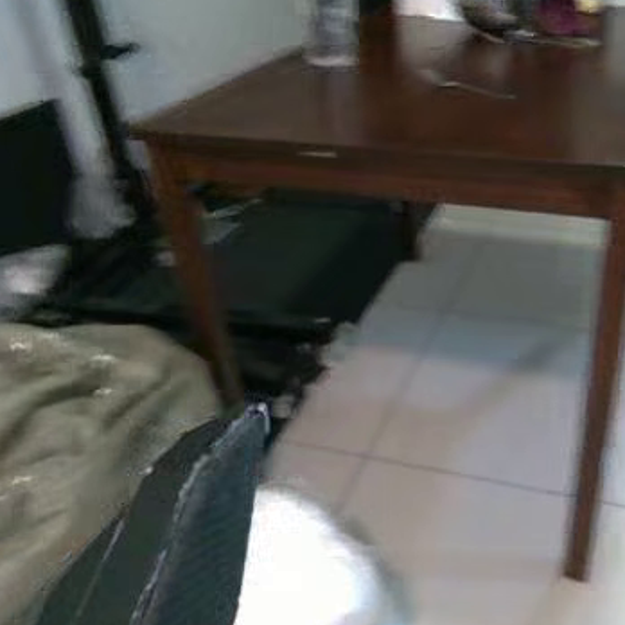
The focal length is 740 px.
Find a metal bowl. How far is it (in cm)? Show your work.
Location: (494, 8)
Opposite edges: (460, 8), (534, 8)
Apparent span = 534 - 460 = 74 px
Actual span ≈ 13.6 cm
Distance from the camera = focal length * actual span / apparent span = 740 * 13.6 / 74 = 136.0 cm
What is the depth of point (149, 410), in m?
0.93
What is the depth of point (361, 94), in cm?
102.8
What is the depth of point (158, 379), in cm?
96.2
